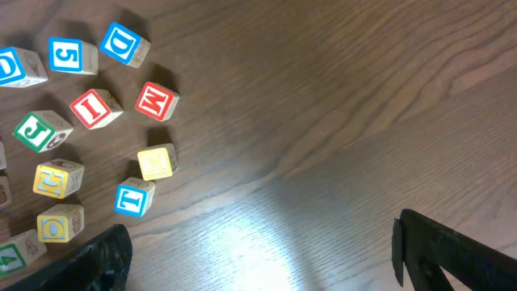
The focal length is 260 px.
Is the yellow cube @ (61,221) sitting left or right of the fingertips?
left
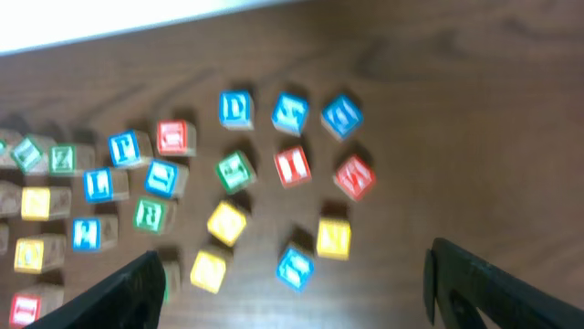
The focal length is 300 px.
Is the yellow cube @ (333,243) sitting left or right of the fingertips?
right
